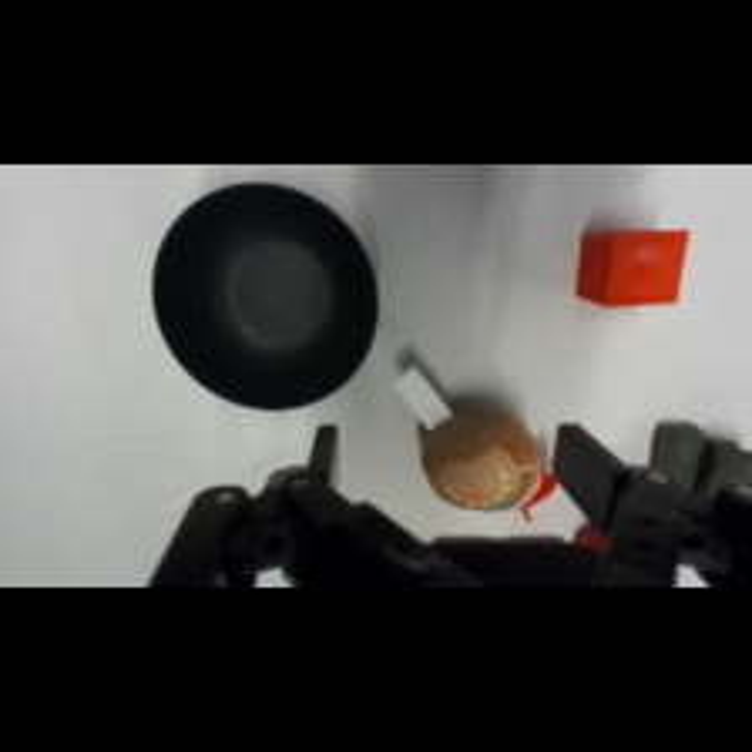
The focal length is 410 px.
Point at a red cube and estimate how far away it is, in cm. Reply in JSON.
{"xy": [616, 270], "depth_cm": 31.2}
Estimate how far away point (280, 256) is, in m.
0.361
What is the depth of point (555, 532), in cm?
44.6
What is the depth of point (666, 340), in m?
0.378
